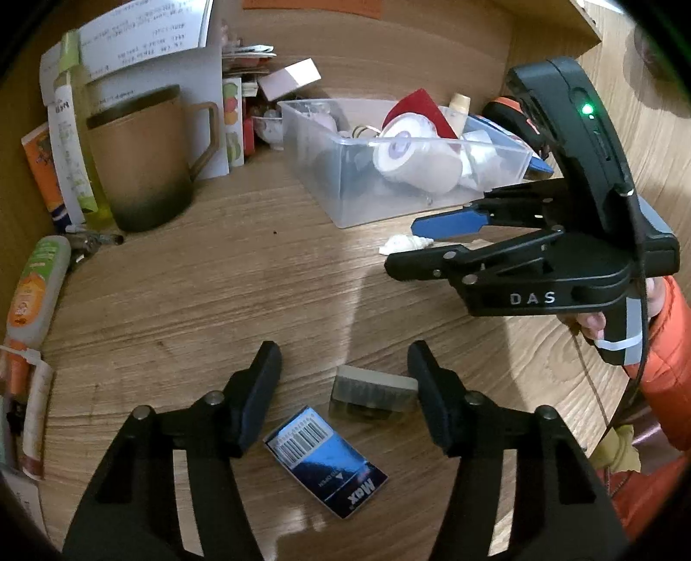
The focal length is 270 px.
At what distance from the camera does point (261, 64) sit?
0.199 metres

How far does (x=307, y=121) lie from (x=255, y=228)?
0.094m

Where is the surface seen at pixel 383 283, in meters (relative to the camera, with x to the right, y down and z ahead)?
(0.025, 0.000, 0.171)

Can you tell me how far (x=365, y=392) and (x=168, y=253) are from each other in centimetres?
17.3

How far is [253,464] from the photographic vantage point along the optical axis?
3.60 inches

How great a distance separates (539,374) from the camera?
0.131 m

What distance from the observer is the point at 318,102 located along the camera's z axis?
0.822 ft

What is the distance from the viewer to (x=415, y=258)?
0.152 m

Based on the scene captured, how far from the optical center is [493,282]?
0.098 meters

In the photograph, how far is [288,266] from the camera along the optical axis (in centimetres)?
17.3

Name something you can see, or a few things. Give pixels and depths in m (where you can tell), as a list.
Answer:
- seashell (406, 244)
- blue Max staple box (328, 466): 0.088 m
- brown mug (143, 159): 0.143 m
- grey rectangular block (371, 390): 0.100 m
- orange sleeve (665, 367)

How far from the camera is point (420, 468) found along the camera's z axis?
96 millimetres

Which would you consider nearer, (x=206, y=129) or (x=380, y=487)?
(x=380, y=487)

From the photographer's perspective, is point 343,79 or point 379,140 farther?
point 343,79

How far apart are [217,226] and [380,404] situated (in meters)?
0.179

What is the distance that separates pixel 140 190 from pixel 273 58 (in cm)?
26.7

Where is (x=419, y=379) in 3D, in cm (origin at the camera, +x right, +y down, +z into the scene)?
(3.1, 3.9, 10.1)

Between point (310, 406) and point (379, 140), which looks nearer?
point (310, 406)
